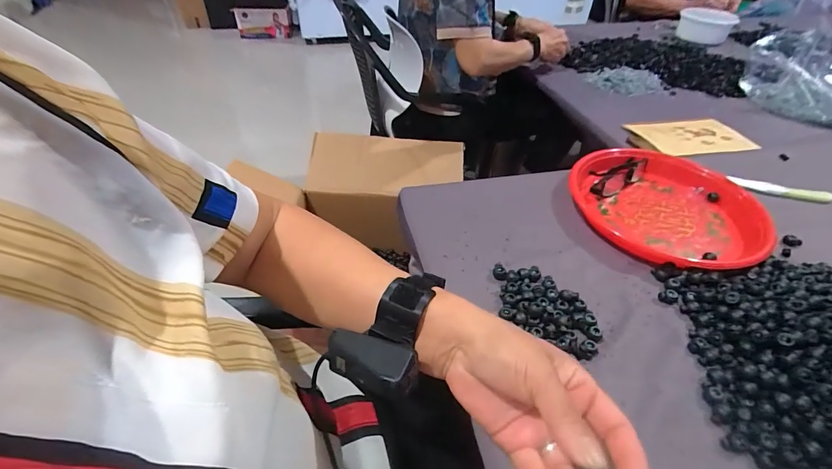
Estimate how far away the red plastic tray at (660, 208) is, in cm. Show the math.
Endpoints: (568, 186), (777, 238)
Physical size ≈ 30.9 cm
Size in the image = √((777 - 568)² + (238 - 186)²) = 215 px
Focal length ≈ 390 px
Depth = focal length · physical size / size in the image = 390 · 30.9 / 215 = 56.1 cm
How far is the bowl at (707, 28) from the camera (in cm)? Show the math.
Endpoints: (680, 12), (739, 22)
Physical size ≈ 20.4 cm
Size in the image = √((739 - 680)² + (22 - 12)²) = 60 px
Depth = focal length · physical size / size in the image = 390 · 20.4 / 60 = 132.6 cm
